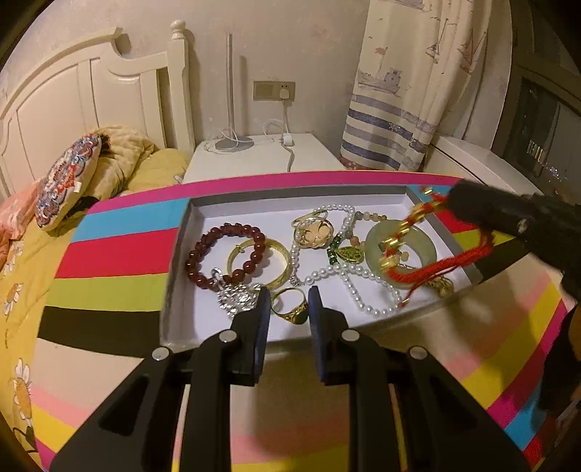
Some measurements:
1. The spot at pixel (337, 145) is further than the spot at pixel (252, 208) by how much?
approx. 75.9cm
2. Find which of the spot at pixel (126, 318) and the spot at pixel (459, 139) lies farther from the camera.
the spot at pixel (459, 139)
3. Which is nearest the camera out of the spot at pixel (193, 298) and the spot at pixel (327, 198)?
the spot at pixel (193, 298)
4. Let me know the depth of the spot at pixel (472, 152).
approx. 41.9cm
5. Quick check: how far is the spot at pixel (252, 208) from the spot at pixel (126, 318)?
approx. 18.4cm
